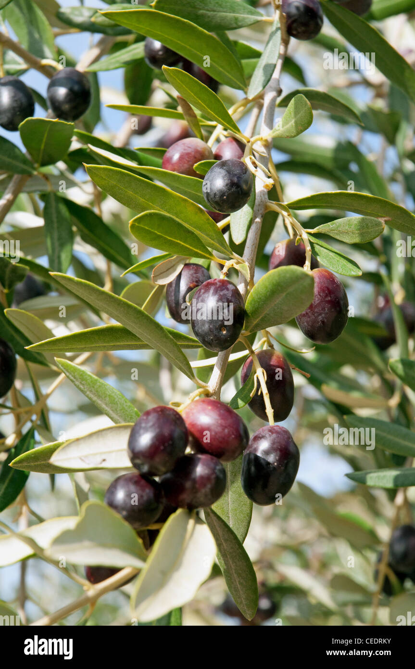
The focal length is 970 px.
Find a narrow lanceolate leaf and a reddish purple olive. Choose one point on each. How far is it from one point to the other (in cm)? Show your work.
Narrow lanceolate leaf: at (107, 340), depth ≈ 26.7 cm
Reddish purple olive: at (269, 465), depth ≈ 25.6 cm
Gap in the image plane ≈ 5.5 cm
Depth gap = 26.7 - 25.6 = 1.1 cm
Straight-line distance = √(gap in the image plane² + depth gap²) = √(5.5² + 1.1²) = 5.6 cm
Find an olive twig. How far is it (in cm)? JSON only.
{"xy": [261, 380], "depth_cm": 25.8}
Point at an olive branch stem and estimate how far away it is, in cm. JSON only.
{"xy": [260, 193], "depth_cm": 29.1}
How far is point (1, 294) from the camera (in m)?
0.364
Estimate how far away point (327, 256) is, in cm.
29.0
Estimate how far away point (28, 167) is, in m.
0.371
